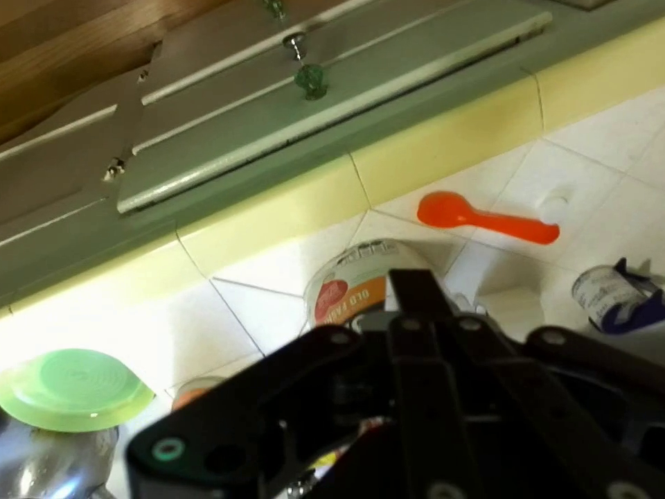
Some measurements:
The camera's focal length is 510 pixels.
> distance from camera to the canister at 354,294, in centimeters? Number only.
41.0
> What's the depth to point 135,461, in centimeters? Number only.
7.9
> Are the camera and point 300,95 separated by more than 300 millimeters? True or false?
true
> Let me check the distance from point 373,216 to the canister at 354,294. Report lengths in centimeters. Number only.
7.2
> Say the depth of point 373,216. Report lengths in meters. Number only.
0.435
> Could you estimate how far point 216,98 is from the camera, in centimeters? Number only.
62.3
